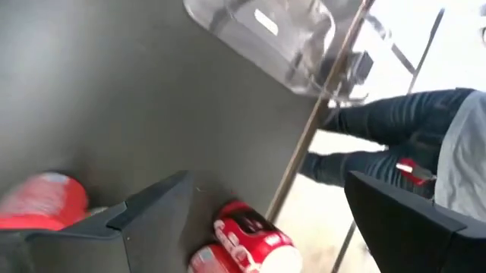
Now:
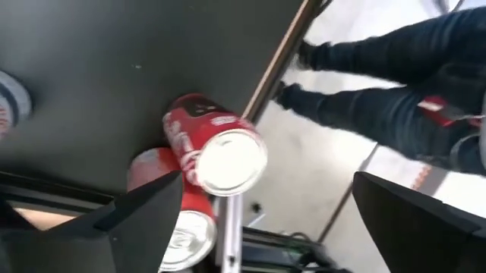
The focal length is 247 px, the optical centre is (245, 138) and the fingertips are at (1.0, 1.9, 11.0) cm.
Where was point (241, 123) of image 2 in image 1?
[284, 239]
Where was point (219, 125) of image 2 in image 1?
[270, 244]
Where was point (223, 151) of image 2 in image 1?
[275, 262]
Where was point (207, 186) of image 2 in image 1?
out of view
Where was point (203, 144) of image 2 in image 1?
[263, 260]
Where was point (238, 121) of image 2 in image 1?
[282, 239]
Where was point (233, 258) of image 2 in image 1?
out of view
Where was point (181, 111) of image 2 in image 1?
[234, 225]
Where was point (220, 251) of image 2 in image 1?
out of view
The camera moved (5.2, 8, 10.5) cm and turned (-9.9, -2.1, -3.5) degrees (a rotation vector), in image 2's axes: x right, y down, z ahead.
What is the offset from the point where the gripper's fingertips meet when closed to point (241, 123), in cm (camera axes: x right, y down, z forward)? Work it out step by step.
Same point in image 1: (284, 239)
Lens distortion: small
Without the rotation = (284, 239) rotated by (9.9, 2.1, 3.5) degrees = (286, 195)
Parallax in y = 195 - 123 = 72 px
Pixels from centre = 195 - 138 = 57 px
Depth = (focal length * move down - pixels from centre * move ahead) / parallax = (247 * 8 - 57 * 10.5) / 72 = (1976 - 598.5) / 72 = 1377.5 / 72 = 19.1 cm
Right of the camera = (x - centre x) * depth / focal length = (241 - 245) * 19.1 / 247 = -0.3 cm
Down from the camera = (y - centre y) * depth / focal length = (123 - 138) * 19.1 / 247 = -1.2 cm
From the fingertips = (right, down, depth) - fingertips = (-0.3, -1.2, 19.1) - (1.0, 1.9, 11.0) = (-1.3, -3.1, 8.1) cm
Would the fingertips close on that exact spot? no
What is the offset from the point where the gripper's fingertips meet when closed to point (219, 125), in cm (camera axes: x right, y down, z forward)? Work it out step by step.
Same point in image 1: (270, 244)
Lens distortion: small
Without the rotation = (270, 244) rotated by (9.9, 2.1, 3.5) degrees = (273, 198)
Parallax in y = 198 - 125 = 73 px
Pixels from centre = 198 - 138 = 60 px
Depth = (focal length * move down - pixels from centre * move ahead) / parallax = (247 * 8 - 60 * 10.5) / 73 = (1976 - 630) / 73 = 1346 / 73 = 18.4 cm
Right of the camera = (x - centre x) * depth / focal length = (219 - 245) * 18.4 / 247 = -1.9 cm
Down from the camera = (y - centre y) * depth / focal length = (125 - 138) * 18.4 / 247 = -1.0 cm
From the fingertips = (right, down, depth) - fingertips = (-1.9, -1.0, 18.4) - (1.0, 1.9, 11.0) = (-2.9, -2.9, 7.4) cm
Would the fingertips close on that exact spot? no
